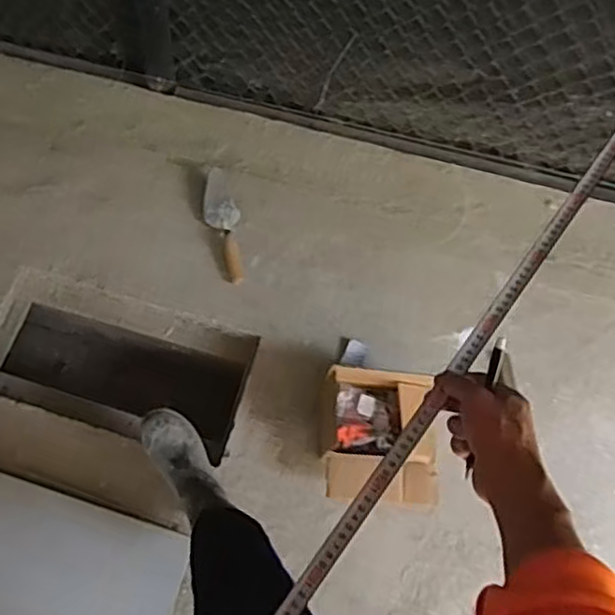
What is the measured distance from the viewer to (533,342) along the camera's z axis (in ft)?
5.13

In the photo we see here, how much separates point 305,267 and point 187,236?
306 mm

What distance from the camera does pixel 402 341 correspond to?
62.46 inches

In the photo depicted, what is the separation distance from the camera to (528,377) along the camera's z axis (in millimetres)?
1521

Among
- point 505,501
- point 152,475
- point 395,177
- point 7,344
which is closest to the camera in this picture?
point 505,501

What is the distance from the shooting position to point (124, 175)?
163.0 cm

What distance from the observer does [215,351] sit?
5.248 feet

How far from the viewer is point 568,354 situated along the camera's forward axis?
1577 millimetres

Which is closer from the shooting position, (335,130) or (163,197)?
(163,197)

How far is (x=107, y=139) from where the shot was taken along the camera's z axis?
1.69 metres

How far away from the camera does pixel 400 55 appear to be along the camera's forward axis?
1578 mm

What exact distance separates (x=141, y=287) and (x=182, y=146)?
43.2 cm

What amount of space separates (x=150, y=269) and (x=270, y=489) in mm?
595

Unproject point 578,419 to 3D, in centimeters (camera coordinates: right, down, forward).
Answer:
(57.6, 23.4, 151.5)

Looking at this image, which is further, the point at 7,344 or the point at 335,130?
the point at 335,130

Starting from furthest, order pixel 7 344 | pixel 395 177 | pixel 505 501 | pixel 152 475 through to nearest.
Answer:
pixel 395 177
pixel 7 344
pixel 152 475
pixel 505 501

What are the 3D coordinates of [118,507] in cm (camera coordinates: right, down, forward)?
(-40.4, 41.9, 136.4)

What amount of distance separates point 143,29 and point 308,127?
0.54 m

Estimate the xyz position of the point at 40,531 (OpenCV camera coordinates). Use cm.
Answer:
(-56.5, 46.8, 134.3)

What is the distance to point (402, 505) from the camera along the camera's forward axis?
134.0 centimetres

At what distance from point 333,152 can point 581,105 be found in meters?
0.61

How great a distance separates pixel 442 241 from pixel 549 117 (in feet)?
1.35
